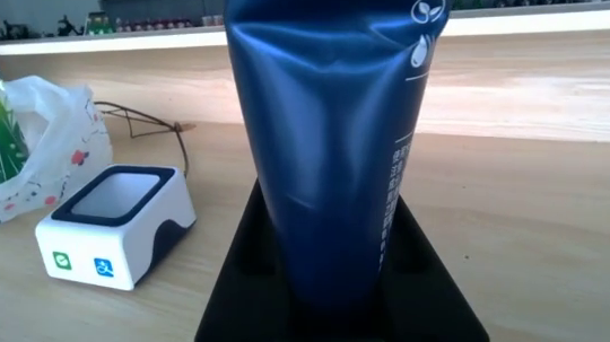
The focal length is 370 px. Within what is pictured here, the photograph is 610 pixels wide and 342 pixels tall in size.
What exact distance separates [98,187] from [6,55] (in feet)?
2.328

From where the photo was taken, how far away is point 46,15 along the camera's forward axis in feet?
10.336

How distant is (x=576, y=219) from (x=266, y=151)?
0.376m

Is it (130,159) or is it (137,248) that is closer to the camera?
(137,248)

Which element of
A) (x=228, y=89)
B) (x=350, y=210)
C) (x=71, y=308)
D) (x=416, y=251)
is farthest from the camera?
(x=228, y=89)

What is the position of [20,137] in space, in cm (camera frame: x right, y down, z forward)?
(-37.7, -4.5, 47.7)

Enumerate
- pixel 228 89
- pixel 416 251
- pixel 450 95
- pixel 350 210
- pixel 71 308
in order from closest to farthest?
pixel 350 210 < pixel 416 251 < pixel 71 308 < pixel 450 95 < pixel 228 89

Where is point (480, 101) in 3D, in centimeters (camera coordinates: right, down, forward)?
(24.5, -9.8, 52.5)

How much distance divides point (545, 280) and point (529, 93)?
30.9 cm

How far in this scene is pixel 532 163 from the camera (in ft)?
1.428

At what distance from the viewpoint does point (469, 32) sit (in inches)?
18.01

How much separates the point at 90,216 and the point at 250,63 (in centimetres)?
32.8

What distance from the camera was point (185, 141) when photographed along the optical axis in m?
0.637

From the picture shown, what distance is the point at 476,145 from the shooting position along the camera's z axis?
0.493 m

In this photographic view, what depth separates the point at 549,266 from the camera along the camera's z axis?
29.1 centimetres

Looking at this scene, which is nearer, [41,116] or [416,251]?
[416,251]

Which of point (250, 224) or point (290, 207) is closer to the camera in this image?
point (290, 207)

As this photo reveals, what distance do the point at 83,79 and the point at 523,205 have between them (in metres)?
0.895

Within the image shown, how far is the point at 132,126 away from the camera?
0.739 m

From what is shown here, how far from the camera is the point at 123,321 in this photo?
11.28 inches

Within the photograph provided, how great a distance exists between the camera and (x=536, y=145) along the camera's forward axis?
473 millimetres

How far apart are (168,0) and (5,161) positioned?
187.8 centimetres

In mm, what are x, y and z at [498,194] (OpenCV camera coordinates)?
(198, 24, 385)
